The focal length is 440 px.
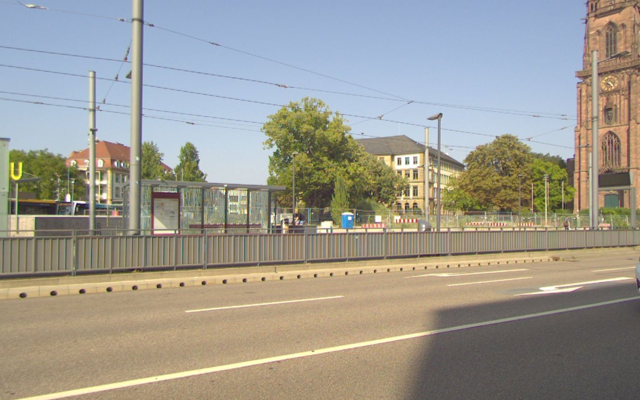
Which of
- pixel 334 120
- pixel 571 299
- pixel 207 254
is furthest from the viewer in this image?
pixel 334 120

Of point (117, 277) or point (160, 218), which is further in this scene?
point (160, 218)

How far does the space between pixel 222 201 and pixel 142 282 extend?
42.5 ft

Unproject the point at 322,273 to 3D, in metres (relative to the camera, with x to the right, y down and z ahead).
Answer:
(0.06, 1.88, 11.74)

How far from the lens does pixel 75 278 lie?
29.8 feet

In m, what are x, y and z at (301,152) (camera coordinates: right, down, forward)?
(-2.96, -7.06, 69.26)

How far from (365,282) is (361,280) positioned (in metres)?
0.45

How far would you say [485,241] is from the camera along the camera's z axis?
16455 mm

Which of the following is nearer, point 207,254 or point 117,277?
point 117,277

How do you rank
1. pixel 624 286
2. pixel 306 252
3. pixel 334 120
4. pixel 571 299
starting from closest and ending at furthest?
1. pixel 624 286
2. pixel 571 299
3. pixel 306 252
4. pixel 334 120

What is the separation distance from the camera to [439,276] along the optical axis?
36.7 feet

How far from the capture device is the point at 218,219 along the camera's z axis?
2628 cm

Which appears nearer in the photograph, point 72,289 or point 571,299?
point 571,299

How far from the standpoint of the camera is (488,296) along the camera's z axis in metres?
8.18

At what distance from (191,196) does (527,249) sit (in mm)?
15018

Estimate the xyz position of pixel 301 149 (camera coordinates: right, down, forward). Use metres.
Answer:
(-3.19, -7.94, 73.71)

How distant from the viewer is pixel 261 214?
23.4 meters

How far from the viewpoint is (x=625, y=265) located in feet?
21.2

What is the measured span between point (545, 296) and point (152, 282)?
309 inches

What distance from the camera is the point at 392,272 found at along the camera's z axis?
12280 millimetres

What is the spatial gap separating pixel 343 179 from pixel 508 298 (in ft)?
214

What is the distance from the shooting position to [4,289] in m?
8.12

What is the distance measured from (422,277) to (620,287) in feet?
16.3
